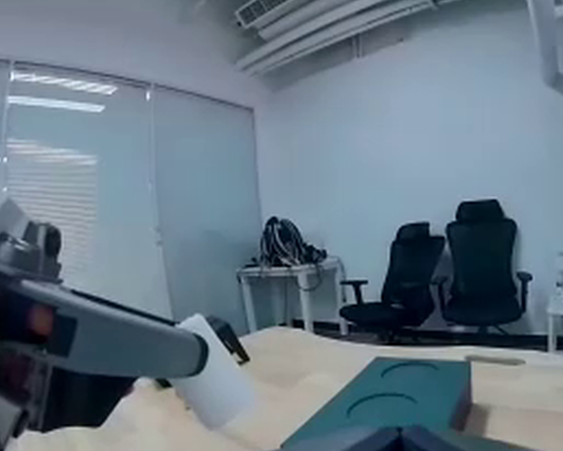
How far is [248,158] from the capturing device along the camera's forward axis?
3.471 meters

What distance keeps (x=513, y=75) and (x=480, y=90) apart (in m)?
0.278

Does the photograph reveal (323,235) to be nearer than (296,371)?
No

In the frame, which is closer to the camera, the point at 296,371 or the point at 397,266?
the point at 296,371

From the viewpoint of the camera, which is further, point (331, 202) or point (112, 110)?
point (331, 202)

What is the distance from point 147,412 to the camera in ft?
1.847

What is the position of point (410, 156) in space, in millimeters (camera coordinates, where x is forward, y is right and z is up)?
(2537, 1012, 586)

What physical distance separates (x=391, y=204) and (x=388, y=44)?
1453mm

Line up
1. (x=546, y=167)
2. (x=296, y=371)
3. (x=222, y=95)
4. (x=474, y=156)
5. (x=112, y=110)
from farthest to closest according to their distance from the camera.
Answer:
(x=222, y=95) > (x=112, y=110) > (x=474, y=156) > (x=546, y=167) > (x=296, y=371)

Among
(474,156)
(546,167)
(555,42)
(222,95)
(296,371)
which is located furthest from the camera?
(222,95)

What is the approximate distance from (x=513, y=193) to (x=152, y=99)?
2.973 m

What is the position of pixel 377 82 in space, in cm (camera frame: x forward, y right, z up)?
(276.5, 77.8, 128.7)

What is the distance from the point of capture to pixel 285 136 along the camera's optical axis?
11.295 ft

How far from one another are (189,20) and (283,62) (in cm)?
97.2

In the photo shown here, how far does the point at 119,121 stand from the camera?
8.804 feet

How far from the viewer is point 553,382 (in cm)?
35.5

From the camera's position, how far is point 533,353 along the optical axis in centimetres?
47.0

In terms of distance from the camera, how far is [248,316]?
3.222m

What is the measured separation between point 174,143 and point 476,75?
2.530 metres

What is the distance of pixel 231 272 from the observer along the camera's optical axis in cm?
321.4

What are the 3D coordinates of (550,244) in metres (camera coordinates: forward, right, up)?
(1.777, 1.835, -0.088)

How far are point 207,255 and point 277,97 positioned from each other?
178.0 centimetres

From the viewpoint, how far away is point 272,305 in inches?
134.56
